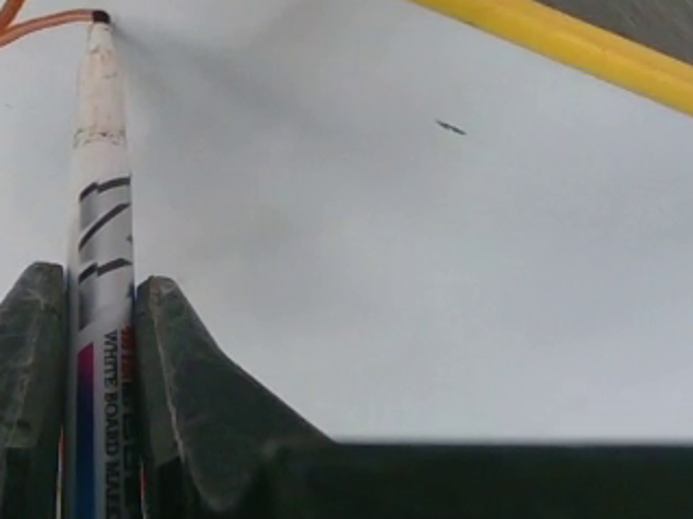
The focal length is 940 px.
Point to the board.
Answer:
(515,233)

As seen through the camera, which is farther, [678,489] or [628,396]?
[628,396]

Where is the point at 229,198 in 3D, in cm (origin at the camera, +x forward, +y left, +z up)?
(20.5, 2.6, 1.3)

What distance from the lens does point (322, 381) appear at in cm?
26.3

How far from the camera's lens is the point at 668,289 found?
0.209m

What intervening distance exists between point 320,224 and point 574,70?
6.5 centimetres

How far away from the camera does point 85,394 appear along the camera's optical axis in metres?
0.116

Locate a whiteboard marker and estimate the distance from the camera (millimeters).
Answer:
(98, 276), 132 millimeters

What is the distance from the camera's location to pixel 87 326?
0.126 m

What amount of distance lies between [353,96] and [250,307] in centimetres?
8.1

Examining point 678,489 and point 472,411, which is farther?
point 472,411

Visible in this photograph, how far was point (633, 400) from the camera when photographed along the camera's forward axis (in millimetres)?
243

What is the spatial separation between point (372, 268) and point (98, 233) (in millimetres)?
93

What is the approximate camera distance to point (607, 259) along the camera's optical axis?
204mm

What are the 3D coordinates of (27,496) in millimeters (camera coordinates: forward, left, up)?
(76, 26, -20)

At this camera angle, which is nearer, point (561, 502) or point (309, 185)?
point (561, 502)

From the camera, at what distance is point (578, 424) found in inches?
10.14

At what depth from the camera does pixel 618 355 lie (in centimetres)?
23.0

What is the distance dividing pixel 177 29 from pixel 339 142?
4.0 cm
